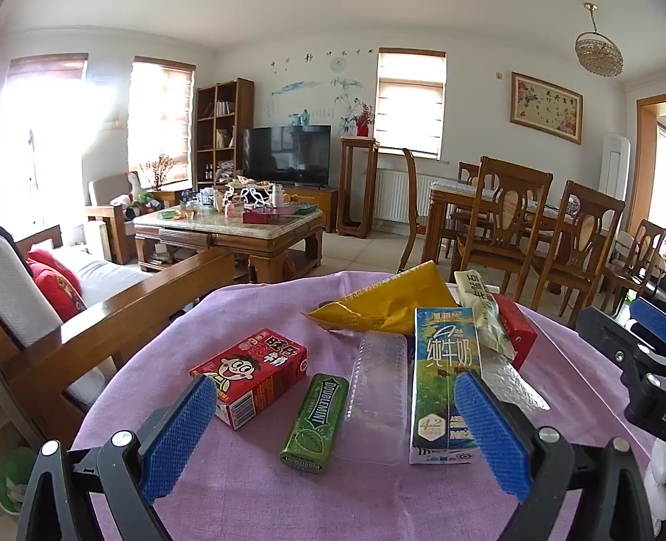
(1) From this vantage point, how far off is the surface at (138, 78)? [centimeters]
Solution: 253.0 cm
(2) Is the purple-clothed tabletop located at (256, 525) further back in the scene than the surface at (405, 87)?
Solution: No
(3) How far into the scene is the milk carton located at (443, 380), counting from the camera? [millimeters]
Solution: 186 mm
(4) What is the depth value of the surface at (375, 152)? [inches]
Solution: 123.9 in
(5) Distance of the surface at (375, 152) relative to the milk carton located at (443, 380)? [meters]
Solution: 3.301 m
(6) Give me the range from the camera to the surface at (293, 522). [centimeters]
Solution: 13.0 cm
